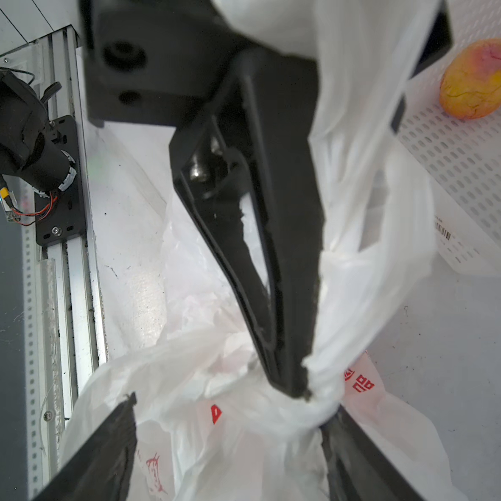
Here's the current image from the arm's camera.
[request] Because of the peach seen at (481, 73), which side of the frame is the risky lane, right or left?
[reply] right
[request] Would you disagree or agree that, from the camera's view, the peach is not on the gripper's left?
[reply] agree
